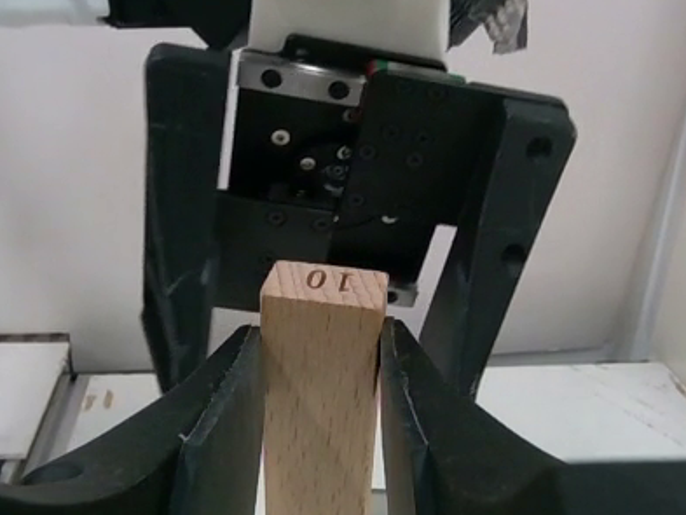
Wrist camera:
Prompt: Tell me the distance between the camera and the point at (212, 460). Answer in cm. Roughly is fine.
Response: 9

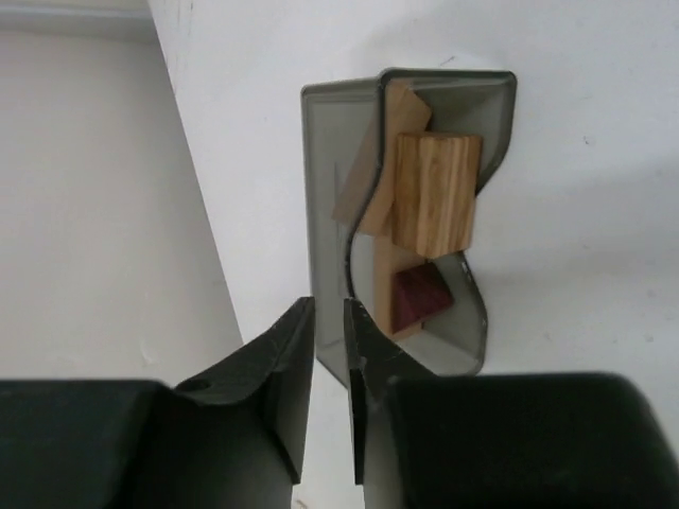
Prompt: Tell me the distance between the camera and the point at (17, 363). Answer in cm. Roughly is fine.
Response: 48

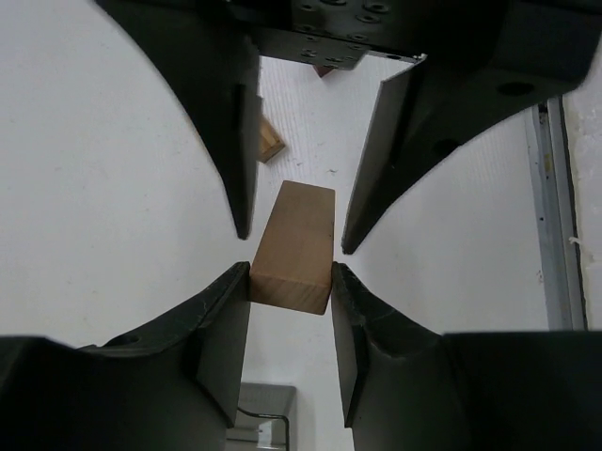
Prompt: Tell me the distance between the camera and the point at (41, 297). Answer in cm. Roughly is fine.
Response: 42

